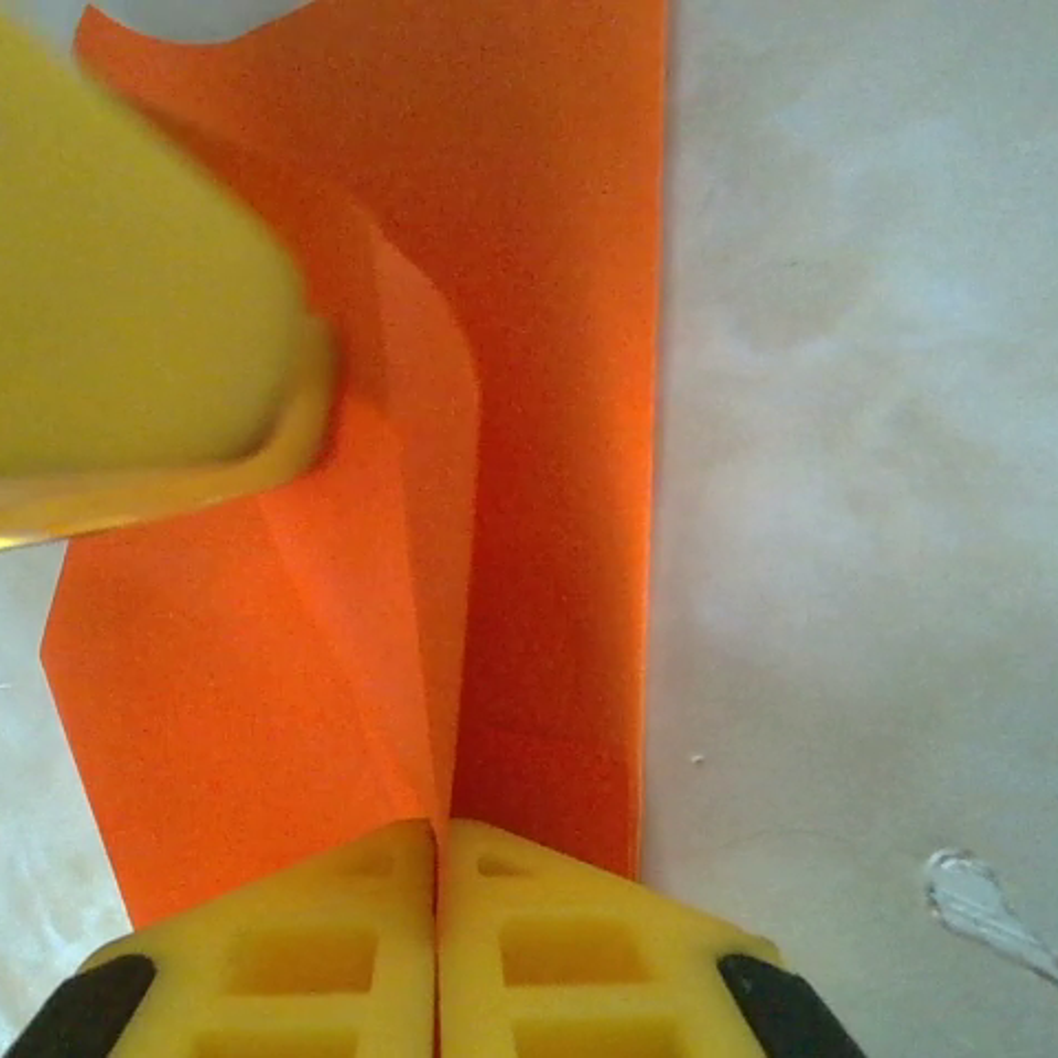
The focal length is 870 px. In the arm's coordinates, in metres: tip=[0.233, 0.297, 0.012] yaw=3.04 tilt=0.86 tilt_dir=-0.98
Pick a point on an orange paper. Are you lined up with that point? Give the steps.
Orange paper: at (270, 662)
Where the gripper would land if it went straight down: (462, 859)
Error right in the image ≈ -0.029 m
Error up in the image ≈ 0.023 m
Image right, in the arm's axes = (cos(yaw), sin(yaw)) = (cos(3.04), sin(3.04)) = (-0.995, 0.101)
Image up, in the arm's axes = (-sin(yaw), cos(yaw)) = (-0.101, -0.995)
Move = error right × image right + error up × image up = -0.029 × (-0.995, 0.101) + 0.023 × (-0.101, -0.995) = (0.027, -0.026) m
Goal = tip + move = (0.233, 0.297) + (0.027, -0.026) = (0.260, 0.271) m
Length of the move = √(0.027² + (-0.026)²) = 0.037 m
Lined up (within 0.02 m)? 0.037 ≥ 0.02, so no
